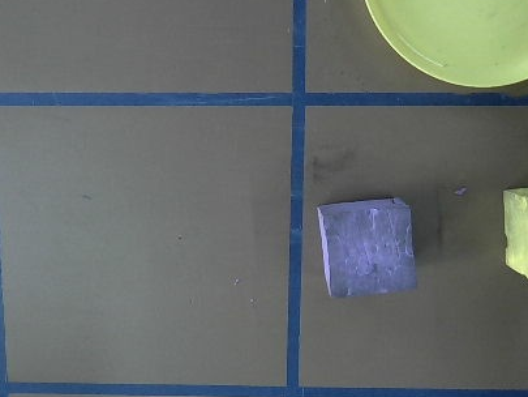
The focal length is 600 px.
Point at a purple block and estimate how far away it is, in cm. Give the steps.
Pixel: (366, 235)
Opposite edges: (324, 251), (411, 244)
Apparent size = √((411 − 324)² + (251 − 244)²) = 87 px
Real size ≈ 6.1 cm
Distance from the camera = focal length × real size ÷ apparent size = 600 × 6.1 ÷ 87 = 42.1 cm
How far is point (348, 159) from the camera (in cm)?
46.8
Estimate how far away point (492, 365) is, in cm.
49.2
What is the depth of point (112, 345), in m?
0.50
